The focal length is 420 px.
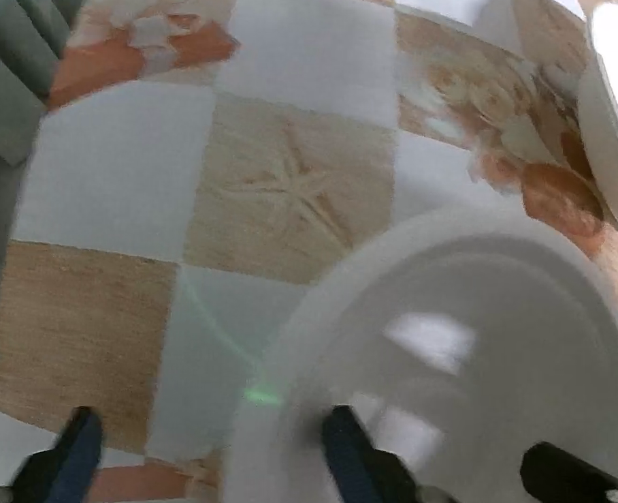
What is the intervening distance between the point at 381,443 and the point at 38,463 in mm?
104

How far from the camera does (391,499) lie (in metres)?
0.073

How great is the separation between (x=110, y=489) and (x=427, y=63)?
19.9 cm

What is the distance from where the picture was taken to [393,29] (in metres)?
0.159

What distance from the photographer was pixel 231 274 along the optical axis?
129mm

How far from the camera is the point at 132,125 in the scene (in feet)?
0.434

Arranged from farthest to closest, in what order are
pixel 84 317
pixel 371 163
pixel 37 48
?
pixel 37 48 → pixel 371 163 → pixel 84 317

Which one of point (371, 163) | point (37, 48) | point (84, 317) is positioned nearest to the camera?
point (84, 317)

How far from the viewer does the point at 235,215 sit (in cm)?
13.3

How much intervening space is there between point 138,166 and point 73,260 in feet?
0.125

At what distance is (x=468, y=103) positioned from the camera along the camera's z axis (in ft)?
0.517

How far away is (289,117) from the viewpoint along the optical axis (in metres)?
0.143

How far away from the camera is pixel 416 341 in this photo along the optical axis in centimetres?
13.0

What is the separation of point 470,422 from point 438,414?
0.015 metres

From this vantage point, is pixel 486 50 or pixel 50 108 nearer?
pixel 50 108

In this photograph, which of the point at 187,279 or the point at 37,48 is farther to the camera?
the point at 37,48

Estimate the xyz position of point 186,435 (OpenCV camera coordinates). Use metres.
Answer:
(-0.037, 0.057, 0.118)

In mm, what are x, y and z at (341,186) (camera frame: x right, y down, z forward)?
(11, -22, 141)

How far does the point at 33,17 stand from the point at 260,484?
74.0cm

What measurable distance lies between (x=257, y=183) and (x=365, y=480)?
95 millimetres

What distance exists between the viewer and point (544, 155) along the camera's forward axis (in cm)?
16.0

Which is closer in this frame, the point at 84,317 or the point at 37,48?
the point at 84,317

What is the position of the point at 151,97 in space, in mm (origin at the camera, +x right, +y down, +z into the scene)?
(-53, -57, 135)
